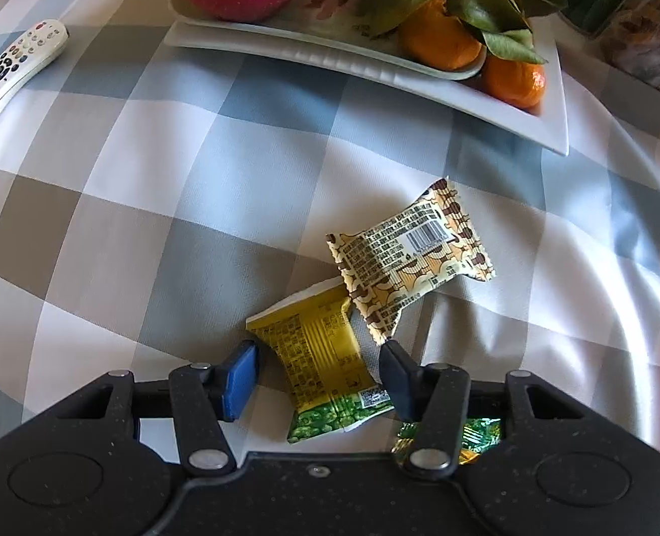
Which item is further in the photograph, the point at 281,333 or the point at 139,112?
the point at 139,112

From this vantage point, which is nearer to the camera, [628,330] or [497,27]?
[497,27]

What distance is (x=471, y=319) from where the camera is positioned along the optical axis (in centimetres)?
17.0

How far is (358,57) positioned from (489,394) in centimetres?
16.7

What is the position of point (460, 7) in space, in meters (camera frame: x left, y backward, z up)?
(-0.061, -0.133, 0.119)

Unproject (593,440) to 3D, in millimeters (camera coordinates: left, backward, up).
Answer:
(-54, -56, -35)

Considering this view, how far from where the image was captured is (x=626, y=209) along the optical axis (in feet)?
0.643

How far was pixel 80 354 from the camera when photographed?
15.4 cm

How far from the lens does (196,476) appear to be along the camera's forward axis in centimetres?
5.6

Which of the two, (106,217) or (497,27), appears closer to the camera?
(497,27)

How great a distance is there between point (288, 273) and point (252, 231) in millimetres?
26

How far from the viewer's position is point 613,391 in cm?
17.0

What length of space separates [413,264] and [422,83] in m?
0.098

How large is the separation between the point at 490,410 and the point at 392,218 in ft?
0.302

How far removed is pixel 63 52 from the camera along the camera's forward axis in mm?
186

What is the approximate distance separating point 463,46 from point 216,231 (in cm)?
15.2

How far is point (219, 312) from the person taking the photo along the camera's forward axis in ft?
0.539

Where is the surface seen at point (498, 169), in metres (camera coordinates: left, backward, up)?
(-0.093, -0.187, 0.054)

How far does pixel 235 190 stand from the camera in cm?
17.6

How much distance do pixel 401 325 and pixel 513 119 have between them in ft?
0.420

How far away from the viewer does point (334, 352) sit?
143 mm
